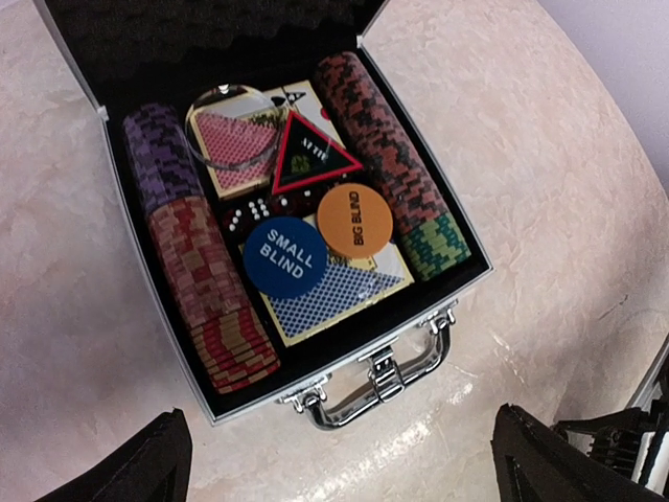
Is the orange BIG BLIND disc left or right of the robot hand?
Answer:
right
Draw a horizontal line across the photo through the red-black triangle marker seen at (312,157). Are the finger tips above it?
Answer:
no
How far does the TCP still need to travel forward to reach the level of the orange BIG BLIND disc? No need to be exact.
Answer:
roughly 15 cm
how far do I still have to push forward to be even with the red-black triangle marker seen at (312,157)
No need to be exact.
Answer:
roughly 16 cm
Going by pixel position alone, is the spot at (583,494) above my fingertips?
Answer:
no
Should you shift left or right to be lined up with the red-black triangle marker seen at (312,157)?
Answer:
left
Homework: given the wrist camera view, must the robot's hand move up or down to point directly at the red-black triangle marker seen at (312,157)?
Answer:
up
